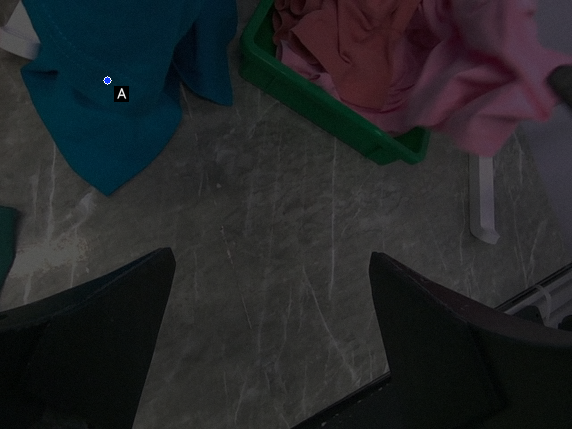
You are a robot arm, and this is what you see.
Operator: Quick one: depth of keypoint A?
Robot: ~154 mm.
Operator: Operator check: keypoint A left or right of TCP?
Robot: Left.
